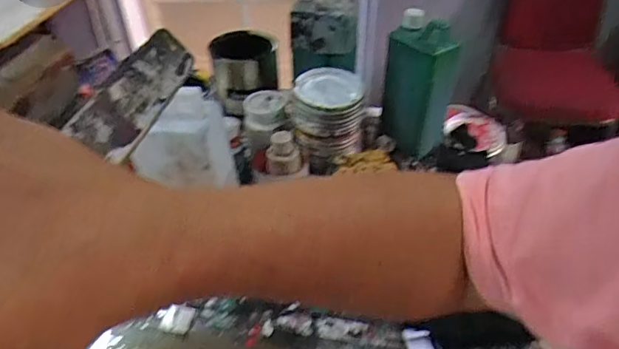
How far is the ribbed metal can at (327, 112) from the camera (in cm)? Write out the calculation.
Endpoints: (327, 67), (327, 157)
True span ≈ 13.3 cm
Span in the image = 157 - 67 = 90 px
Focal length ≈ 470 px
Distance = focal length × true span / span in the image = 470 × 13.3 / 90 = 69.5 cm
